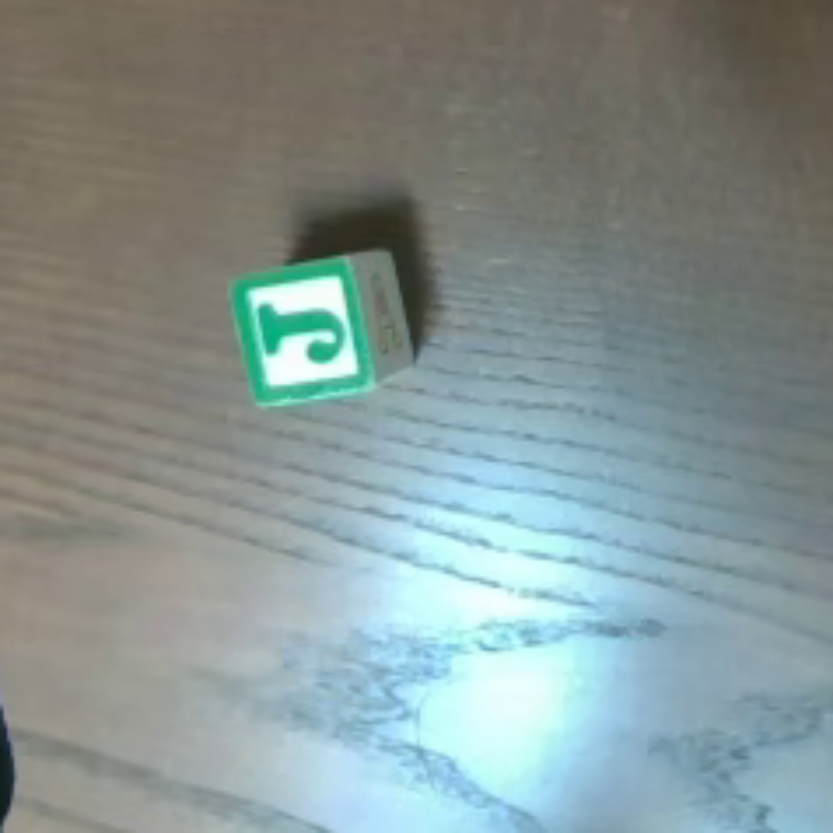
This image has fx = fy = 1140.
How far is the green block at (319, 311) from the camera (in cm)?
24.9
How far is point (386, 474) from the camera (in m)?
0.28
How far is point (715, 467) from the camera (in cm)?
26.7
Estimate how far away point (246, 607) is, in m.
0.29
